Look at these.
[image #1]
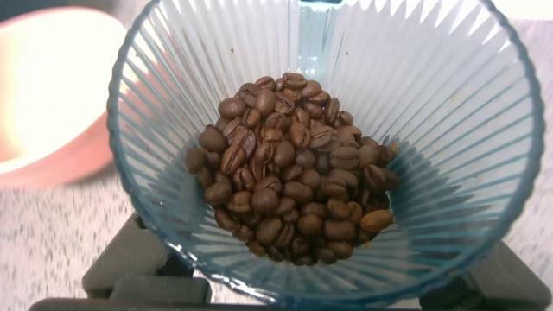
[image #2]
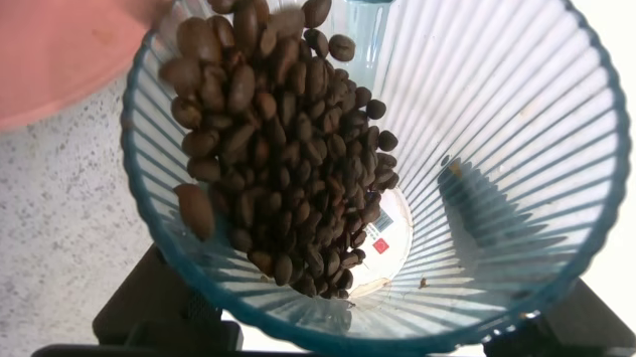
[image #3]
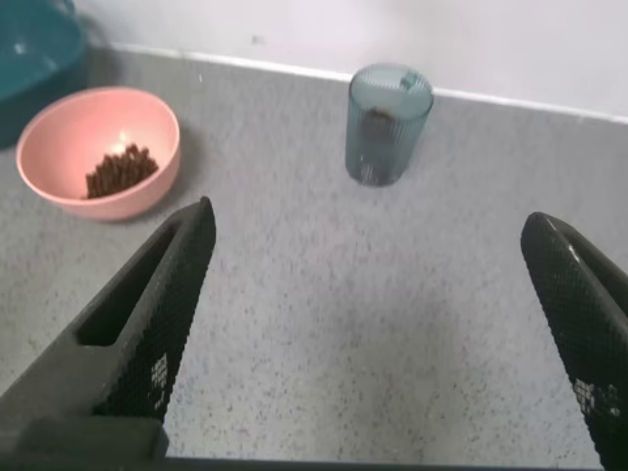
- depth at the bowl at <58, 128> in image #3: 444 mm
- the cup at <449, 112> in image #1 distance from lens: 113 mm
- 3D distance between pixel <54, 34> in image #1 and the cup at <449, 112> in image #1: 294 mm
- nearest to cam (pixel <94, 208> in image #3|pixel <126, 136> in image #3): pixel <94, 208> in image #3
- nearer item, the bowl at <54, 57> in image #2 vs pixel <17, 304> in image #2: the bowl at <54, 57> in image #2
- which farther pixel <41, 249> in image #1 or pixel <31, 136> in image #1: pixel <31, 136> in image #1
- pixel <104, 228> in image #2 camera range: 237 mm
